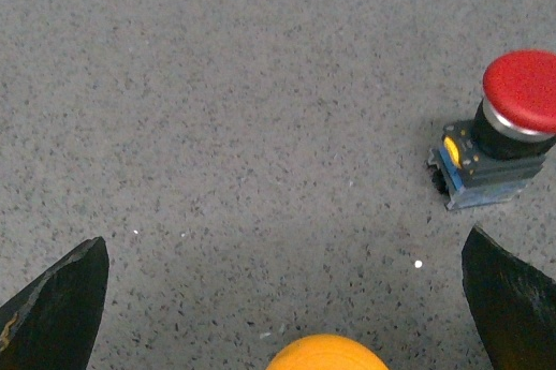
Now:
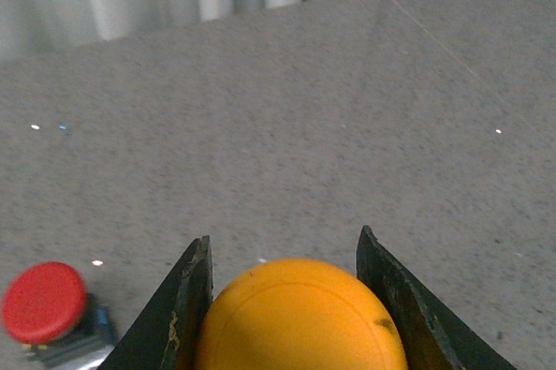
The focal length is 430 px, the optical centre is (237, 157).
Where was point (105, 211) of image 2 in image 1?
[453, 50]
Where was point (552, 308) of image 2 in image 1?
out of view
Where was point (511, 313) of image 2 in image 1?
out of view
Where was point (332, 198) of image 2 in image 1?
out of view
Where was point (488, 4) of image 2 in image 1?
out of view
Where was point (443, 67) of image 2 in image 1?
out of view
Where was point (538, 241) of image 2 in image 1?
out of view
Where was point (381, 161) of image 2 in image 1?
out of view
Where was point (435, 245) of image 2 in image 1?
out of view
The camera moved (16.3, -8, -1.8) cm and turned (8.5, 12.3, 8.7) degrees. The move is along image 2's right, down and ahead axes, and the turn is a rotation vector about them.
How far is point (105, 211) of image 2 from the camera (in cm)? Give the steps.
Match in image 1: (453, 50)
Lens distortion: small
Without the rotation = (453, 50) rotated by (-8.5, -12.3, -8.7) degrees = (331, 100)
Shift in x = 331 − 105 = 226 px
Pixels from centre = 331 − 237 = 94 px
Depth = (focal length × move right − pixels from centre × move ahead) ÷ shift = (430 × 16.3 − 94 × (-1.8)) ÷ 226 = (7009 − (-169.2)) ÷ 226 = 7178.2 ÷ 226 = 31.8 cm
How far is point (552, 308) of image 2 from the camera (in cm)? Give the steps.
Match in image 1: out of view, so can't triangulate
Depth by eye ≈ 27.0 cm
